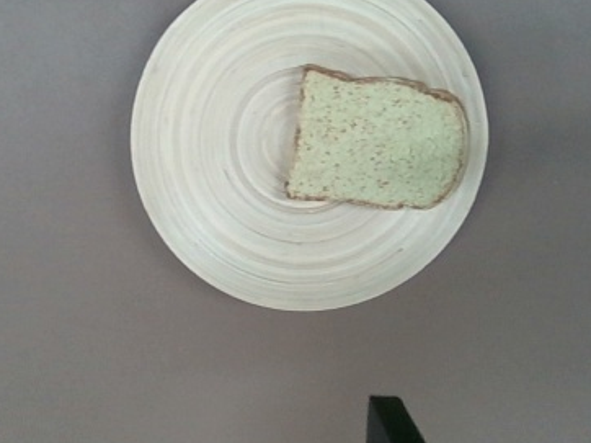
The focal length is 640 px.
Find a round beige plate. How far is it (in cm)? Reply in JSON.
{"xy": [217, 97], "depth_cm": 56.0}
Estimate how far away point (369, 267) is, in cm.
57.6
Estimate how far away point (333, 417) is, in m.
0.648
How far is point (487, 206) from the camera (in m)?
0.589
